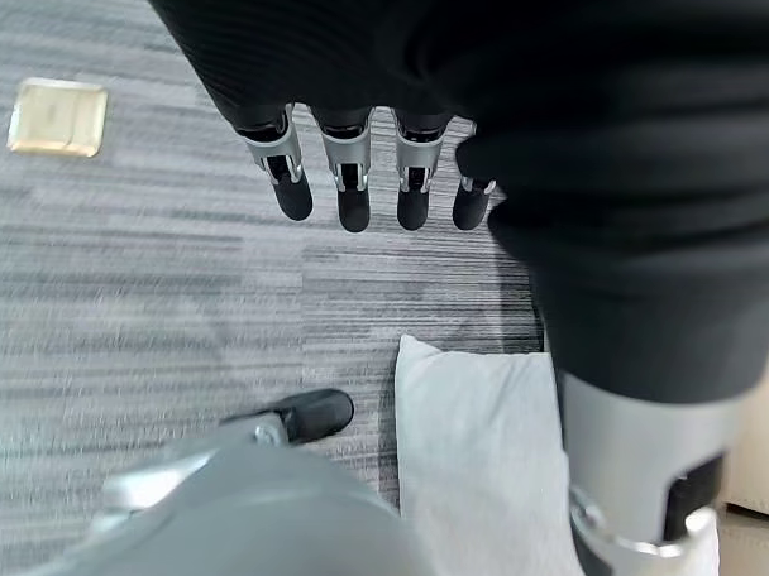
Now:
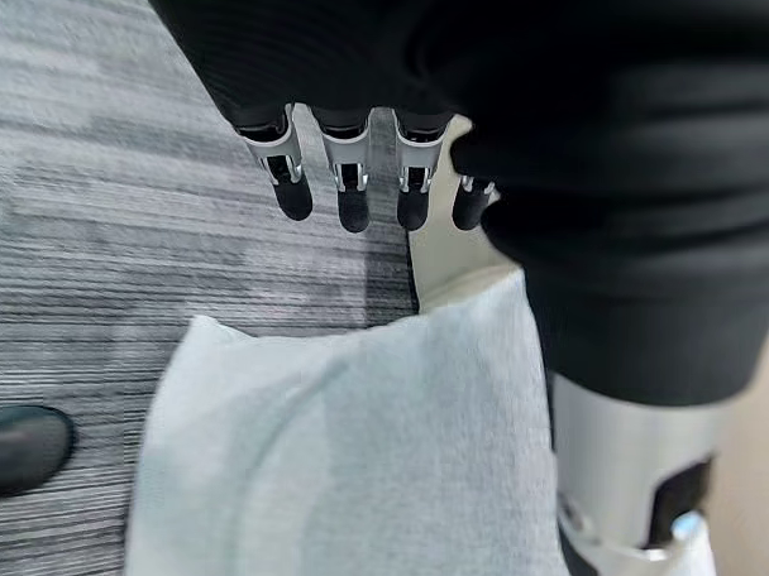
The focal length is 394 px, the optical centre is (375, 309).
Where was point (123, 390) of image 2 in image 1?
[370, 380]
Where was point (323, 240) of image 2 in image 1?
[470, 278]
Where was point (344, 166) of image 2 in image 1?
on the gripper
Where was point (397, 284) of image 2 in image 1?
[523, 306]
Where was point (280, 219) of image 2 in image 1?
[441, 266]
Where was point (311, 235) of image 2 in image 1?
[462, 275]
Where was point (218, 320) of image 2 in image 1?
[414, 337]
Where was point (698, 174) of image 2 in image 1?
on the gripper
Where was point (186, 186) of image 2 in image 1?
[387, 250]
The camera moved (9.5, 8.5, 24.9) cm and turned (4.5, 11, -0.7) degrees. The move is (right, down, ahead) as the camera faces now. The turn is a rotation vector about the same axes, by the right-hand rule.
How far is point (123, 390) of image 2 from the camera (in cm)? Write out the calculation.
Same point in image 1: (370, 380)
Lens distortion: small
Corrected for the turn = (370, 380) rotated by (-4.5, -11, 0.7) degrees = (291, 414)
Disparity in x = 291 - 123 = 168 px
Pixels from centre = 291 - 375 = -84 px
Depth = (focal length * move right - pixels from centre * move ahead) / disparity = (394 * 9.5 - (-84) * 24.9) / 168 = (3743 - (-2091.6)) / 168 = 5834.6 / 168 = 34.7 cm
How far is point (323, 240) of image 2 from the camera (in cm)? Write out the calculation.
Same point in image 1: (470, 278)
Lens distortion: small
Corrected for the turn = (470, 278) rotated by (-4.5, -11, 0.7) degrees = (393, 310)
Disparity in x = 393 - 323 = 70 px
Pixels from centre = 393 - 375 = 18 px
Depth = (focal length * move right - pixels from centre * move ahead) / disparity = (394 * 9.5 - 18 * 24.9) / 70 = (3743 - 448.2) / 70 = 3294.8 / 70 = 47.1 cm
